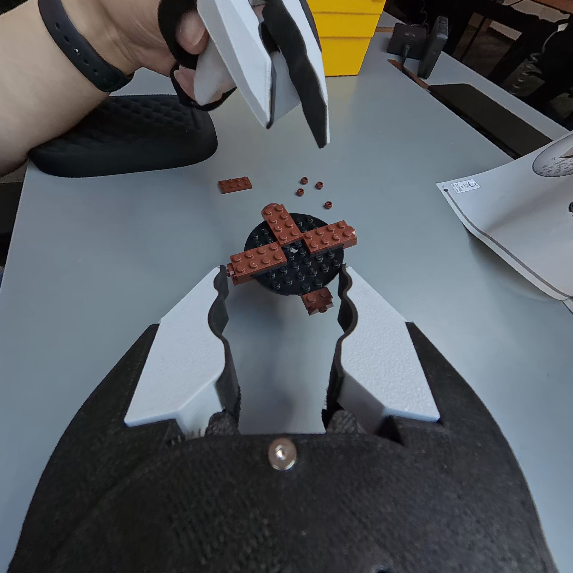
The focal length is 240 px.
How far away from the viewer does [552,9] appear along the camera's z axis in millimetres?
1194

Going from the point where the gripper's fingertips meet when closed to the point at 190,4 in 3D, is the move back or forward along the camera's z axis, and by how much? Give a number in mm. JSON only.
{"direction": "back", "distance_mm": 29}

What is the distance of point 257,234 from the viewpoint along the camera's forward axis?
162 mm

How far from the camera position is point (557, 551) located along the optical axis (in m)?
0.132

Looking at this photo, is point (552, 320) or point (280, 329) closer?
point (280, 329)

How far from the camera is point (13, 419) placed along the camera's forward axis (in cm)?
13.8

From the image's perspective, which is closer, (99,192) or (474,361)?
(474,361)

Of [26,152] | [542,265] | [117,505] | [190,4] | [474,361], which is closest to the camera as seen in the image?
[117,505]

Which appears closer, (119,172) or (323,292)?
(323,292)

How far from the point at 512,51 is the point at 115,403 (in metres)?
2.213

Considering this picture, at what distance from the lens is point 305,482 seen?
46mm

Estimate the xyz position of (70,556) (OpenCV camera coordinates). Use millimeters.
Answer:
(-34, 43, 38)

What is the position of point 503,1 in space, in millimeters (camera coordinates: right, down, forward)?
(1200, -1580, 1331)

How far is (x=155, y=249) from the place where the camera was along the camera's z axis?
206 millimetres

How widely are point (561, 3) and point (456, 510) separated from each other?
198.3cm

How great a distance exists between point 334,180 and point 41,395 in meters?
0.306

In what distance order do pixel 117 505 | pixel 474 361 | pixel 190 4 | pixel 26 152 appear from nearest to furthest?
pixel 117 505 → pixel 190 4 → pixel 474 361 → pixel 26 152

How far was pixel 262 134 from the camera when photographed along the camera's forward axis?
1.014 ft

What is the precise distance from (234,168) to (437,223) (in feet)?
0.755

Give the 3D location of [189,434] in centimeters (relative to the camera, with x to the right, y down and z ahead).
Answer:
(-2.6, 4.0, 6.6)

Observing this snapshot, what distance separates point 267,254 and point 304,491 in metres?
0.121

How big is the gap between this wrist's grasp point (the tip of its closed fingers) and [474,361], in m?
0.163

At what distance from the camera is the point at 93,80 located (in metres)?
0.204

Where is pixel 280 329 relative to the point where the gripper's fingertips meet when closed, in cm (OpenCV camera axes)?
(-0.3, 4.5, 2.8)

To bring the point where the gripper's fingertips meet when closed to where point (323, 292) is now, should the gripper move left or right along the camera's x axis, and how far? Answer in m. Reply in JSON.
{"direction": "right", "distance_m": 0.023}

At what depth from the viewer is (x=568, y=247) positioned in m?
0.192

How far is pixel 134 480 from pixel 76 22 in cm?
29.8
